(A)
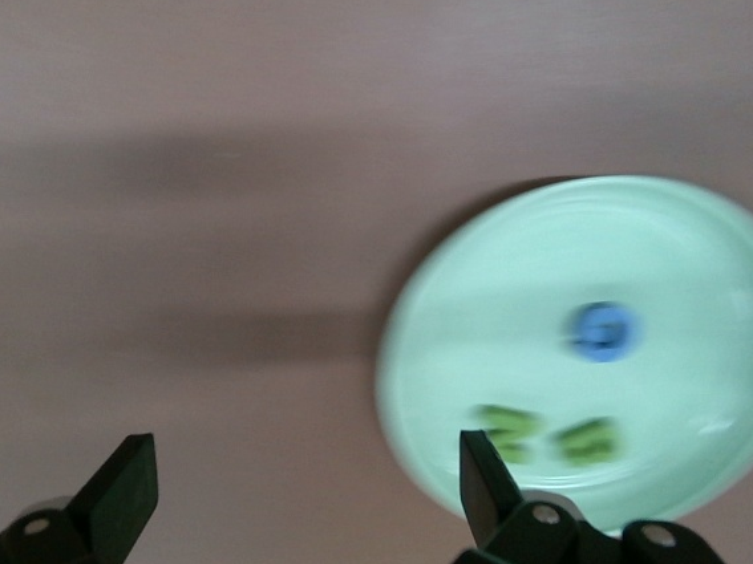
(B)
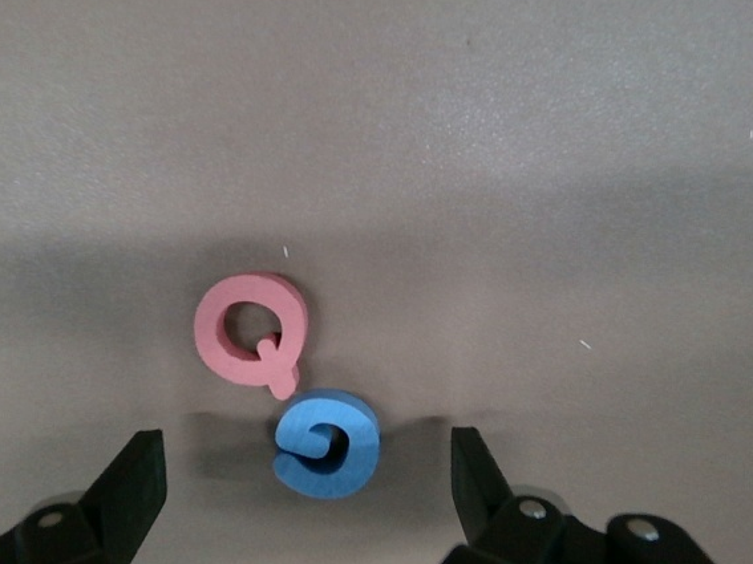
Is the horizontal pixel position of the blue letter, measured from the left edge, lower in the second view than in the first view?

yes

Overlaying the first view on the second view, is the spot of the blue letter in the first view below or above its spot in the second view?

above

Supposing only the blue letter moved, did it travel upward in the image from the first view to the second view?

no

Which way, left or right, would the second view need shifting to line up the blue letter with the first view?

right

